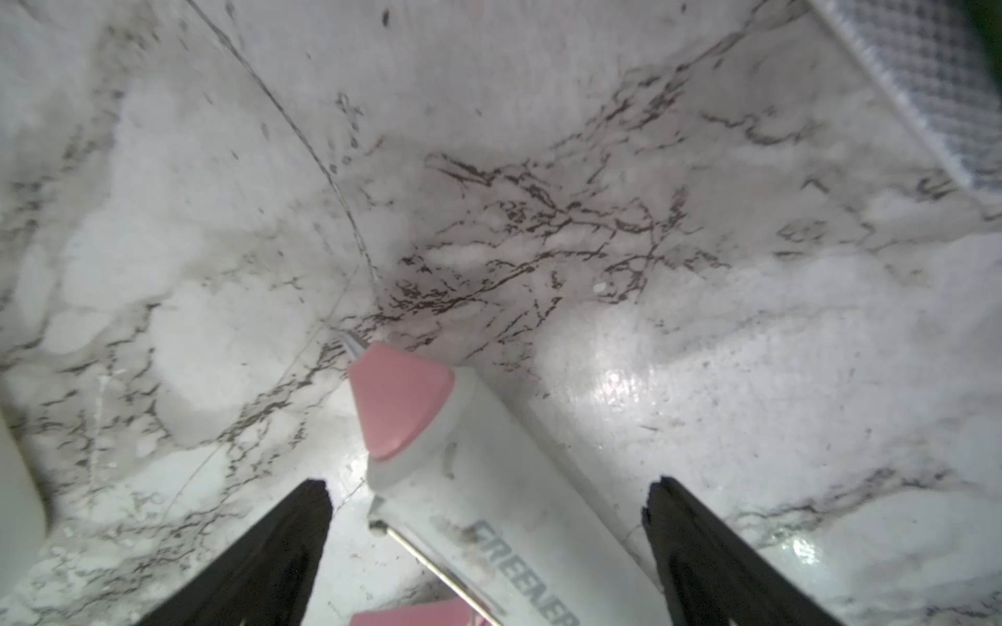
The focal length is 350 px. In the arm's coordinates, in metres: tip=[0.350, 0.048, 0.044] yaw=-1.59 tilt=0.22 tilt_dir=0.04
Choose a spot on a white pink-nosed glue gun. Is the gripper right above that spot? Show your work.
White pink-nosed glue gun: at (488, 515)
Going straight down, the gripper lands at: (490, 503)
Gap right in the image ≈ -0.001 m
Gap up in the image ≈ 0.001 m
Image right, in the arm's axes = (cos(yaw), sin(yaw)) = (cos(-1.59), sin(-1.59)) = (-0.019, -1.000)
Image up, in the arm's axes = (-sin(yaw), cos(yaw)) = (1.000, -0.019)
Move = gap right · image right + gap up · image up = -0.001 · (-0.019, -1.000) + 0.001 · (1.000, -0.019) = (0.001, 0.001) m
Target = tip + move = (0.350, 0.048) + (0.001, 0.001) = (0.351, 0.049) m
Distance to move = √(0.001² + 0.001²) = 0.001 m
Lined up (within 0.02 m)? 0.001 < 0.02, so yes
